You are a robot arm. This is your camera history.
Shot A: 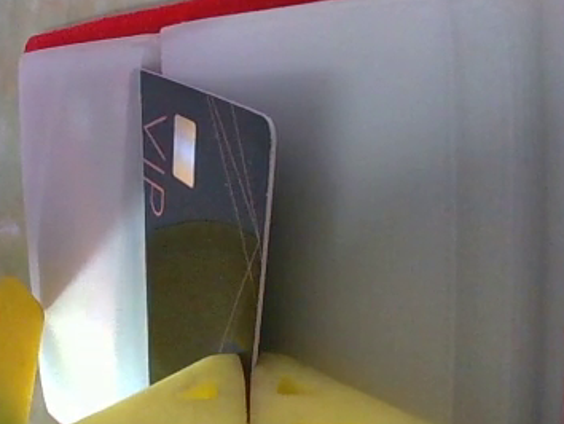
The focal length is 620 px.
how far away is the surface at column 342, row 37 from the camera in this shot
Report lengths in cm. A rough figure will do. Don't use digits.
nine centimetres
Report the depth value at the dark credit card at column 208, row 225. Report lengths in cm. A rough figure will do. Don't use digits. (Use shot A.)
ten centimetres
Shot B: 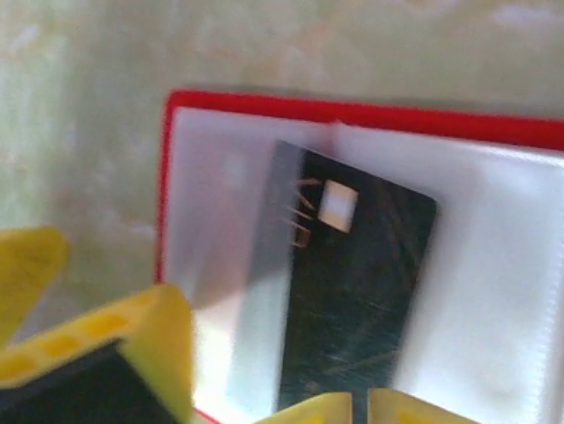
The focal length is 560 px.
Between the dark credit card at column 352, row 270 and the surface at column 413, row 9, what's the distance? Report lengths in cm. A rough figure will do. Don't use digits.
seven centimetres
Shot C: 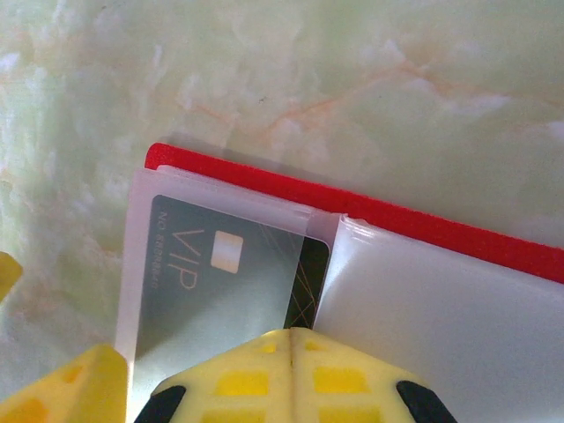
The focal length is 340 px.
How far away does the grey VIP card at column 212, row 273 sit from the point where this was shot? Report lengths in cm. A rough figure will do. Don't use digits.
ten centimetres
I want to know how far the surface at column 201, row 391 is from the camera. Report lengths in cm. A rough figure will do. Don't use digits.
six centimetres
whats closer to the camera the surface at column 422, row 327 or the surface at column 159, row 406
the surface at column 159, row 406
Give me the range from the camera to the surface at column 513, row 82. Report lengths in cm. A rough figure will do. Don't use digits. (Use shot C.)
seven centimetres
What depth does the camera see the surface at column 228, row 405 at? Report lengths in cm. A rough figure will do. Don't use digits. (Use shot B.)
eighteen centimetres
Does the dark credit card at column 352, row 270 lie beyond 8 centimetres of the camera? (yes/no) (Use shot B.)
yes
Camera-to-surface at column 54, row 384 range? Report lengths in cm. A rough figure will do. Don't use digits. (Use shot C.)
nine centimetres
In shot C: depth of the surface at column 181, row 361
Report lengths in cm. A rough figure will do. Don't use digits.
eleven centimetres
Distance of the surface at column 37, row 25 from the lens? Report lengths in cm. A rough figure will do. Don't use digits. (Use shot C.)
fifteen centimetres
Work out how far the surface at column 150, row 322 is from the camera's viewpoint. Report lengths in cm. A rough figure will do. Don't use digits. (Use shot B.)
sixteen centimetres
